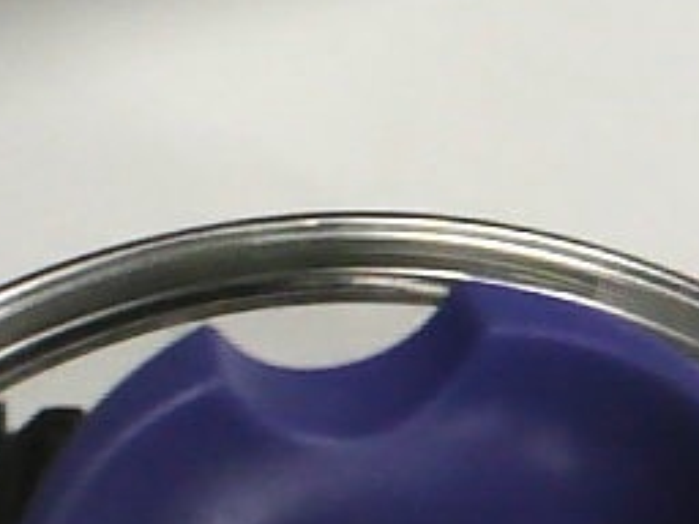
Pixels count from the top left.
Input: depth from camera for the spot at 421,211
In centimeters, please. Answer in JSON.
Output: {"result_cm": 51.9}
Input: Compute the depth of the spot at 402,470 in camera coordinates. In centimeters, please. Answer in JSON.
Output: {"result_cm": 9.7}
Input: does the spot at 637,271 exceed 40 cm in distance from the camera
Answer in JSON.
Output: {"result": false}
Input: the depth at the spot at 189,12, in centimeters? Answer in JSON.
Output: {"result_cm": 42.9}
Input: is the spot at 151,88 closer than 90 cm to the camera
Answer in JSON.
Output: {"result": true}
